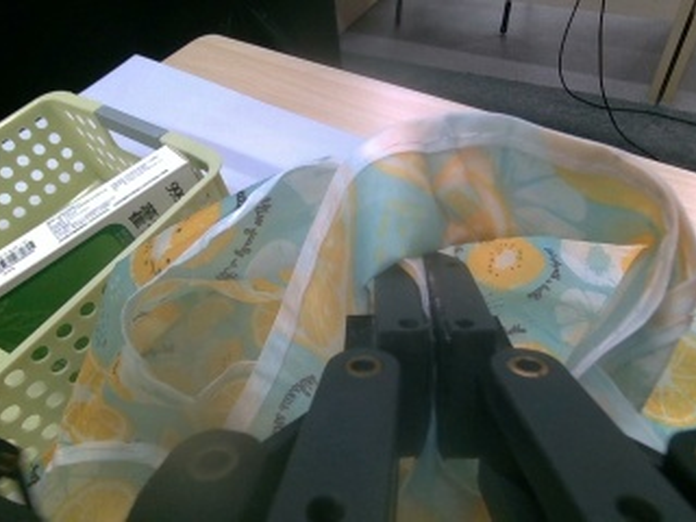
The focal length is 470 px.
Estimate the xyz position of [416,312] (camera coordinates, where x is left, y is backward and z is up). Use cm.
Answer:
(-1.3, -8.5, -0.9)

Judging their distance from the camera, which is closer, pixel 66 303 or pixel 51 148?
pixel 66 303

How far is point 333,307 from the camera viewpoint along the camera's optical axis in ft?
0.37

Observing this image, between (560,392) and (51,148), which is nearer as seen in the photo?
(560,392)

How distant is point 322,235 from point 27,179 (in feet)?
1.27

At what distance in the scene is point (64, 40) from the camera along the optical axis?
93.2 cm

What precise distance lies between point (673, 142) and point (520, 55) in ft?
1.99

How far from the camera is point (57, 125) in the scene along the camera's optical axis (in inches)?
15.65

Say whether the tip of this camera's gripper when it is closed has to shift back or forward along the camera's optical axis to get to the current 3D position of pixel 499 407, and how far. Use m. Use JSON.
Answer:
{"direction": "back", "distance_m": 0.047}

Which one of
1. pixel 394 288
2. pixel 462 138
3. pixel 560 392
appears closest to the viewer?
pixel 560 392

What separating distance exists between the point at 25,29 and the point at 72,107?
0.68m

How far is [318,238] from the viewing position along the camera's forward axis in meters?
0.11

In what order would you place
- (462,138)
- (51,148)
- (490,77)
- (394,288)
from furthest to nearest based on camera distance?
(490,77)
(51,148)
(462,138)
(394,288)

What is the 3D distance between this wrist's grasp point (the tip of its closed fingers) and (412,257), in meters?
0.008

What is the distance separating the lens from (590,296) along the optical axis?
26.5 cm

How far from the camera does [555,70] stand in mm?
1516

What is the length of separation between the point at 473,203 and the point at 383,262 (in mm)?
29

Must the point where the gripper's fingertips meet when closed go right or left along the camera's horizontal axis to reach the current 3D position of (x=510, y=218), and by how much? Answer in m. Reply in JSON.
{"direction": "right", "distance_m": 0.028}

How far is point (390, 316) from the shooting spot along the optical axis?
0.277ft

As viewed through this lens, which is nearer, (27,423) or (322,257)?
(322,257)

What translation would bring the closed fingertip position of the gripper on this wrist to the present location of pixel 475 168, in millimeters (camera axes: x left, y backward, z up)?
(-18, -9, 30)

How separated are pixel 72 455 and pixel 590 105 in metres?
1.57

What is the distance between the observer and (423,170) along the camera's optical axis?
0.390 ft

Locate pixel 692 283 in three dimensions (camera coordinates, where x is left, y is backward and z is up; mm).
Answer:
(-91, -119, -6)

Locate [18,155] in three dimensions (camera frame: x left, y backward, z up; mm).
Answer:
(259, -385, 83)

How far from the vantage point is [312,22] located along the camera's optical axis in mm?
1399

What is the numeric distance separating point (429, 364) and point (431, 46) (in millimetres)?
1870
